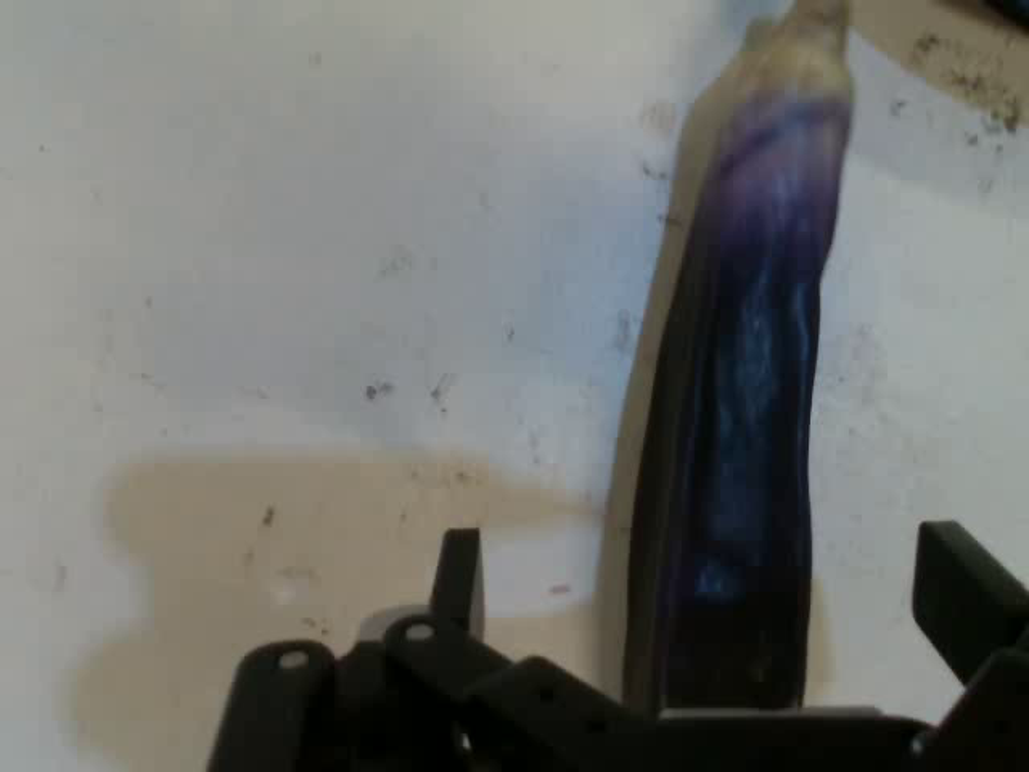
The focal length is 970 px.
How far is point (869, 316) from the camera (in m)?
0.25
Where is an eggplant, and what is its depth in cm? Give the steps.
Location: (719, 542)
Edge pixels: (662, 350), (816, 362)
Size in the image = sqrt((816 - 662)^2 + (362 - 350)^2) = 154 px
True size: about 3.5 cm
Depth = focal length * true size / size in the image = 970 * 3.5 / 154 = 22.0 cm
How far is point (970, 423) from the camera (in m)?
0.25
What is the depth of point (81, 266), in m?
0.24
